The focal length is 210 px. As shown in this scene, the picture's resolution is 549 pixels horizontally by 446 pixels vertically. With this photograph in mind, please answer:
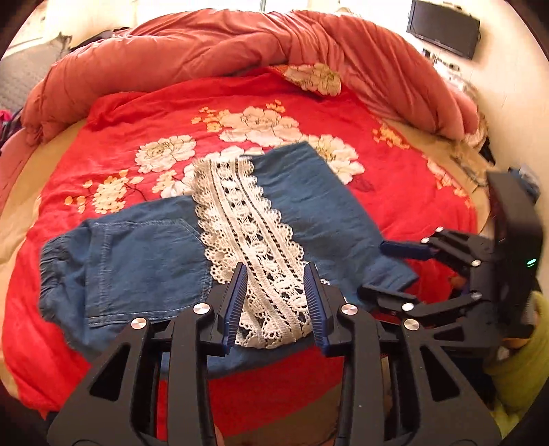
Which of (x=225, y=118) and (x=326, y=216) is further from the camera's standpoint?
(x=225, y=118)

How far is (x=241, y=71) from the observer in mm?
505

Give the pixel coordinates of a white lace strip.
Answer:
[247, 233]

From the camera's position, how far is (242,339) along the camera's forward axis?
0.128 m

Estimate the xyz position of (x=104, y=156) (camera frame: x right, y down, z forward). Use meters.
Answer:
(-0.315, -0.116, 0.288)

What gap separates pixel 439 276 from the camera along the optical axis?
0.205 m

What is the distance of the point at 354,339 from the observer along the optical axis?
0.060 meters

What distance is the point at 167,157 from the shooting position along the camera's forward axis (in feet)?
0.982

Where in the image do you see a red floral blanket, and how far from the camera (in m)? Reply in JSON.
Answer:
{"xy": [171, 113], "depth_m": 0.411}

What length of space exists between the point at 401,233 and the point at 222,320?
0.748 feet

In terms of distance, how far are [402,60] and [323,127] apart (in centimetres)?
37.5

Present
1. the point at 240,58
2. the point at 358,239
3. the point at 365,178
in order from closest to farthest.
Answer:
the point at 358,239 < the point at 365,178 < the point at 240,58

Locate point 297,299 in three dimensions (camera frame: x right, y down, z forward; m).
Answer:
(0.017, 0.059, 0.146)

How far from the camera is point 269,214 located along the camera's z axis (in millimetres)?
198

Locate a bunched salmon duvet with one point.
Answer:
(240,37)

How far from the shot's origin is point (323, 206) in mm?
221

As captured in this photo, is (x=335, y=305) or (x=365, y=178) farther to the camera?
(x=365, y=178)

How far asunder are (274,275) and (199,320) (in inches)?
3.64

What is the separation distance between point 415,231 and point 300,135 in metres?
0.264

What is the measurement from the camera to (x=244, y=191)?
0.694 ft

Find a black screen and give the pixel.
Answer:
(442, 27)
